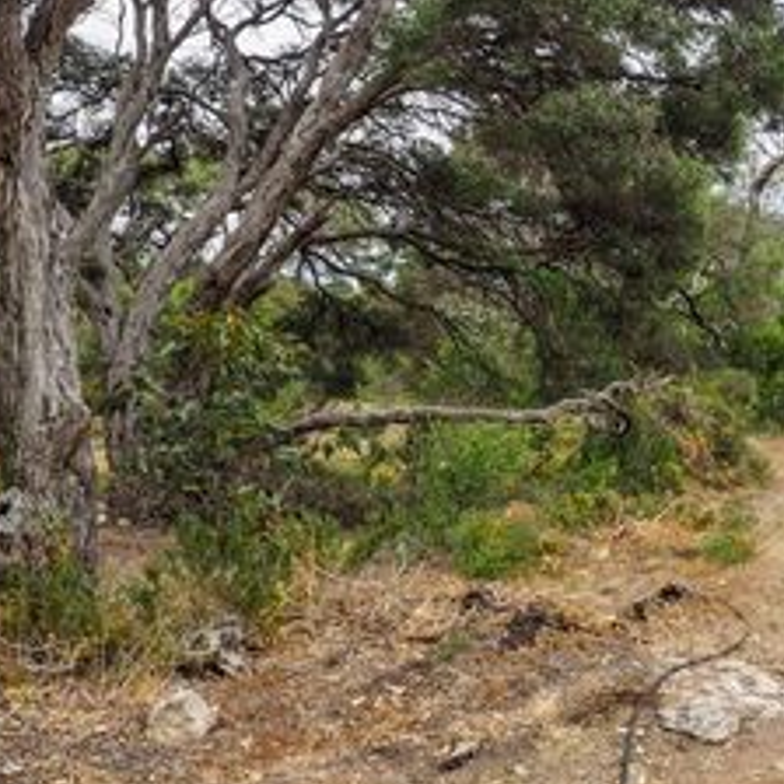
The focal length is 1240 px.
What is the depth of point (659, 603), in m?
7.11
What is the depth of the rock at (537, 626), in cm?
651.2
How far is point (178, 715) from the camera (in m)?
5.33
